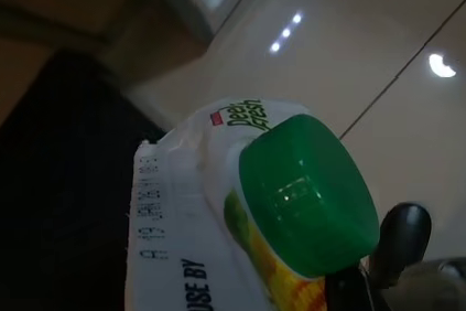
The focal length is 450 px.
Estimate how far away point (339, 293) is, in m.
0.07
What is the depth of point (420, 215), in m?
0.65
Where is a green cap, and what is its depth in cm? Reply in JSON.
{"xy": [305, 192], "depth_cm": 6.9}
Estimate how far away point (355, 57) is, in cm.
64.1
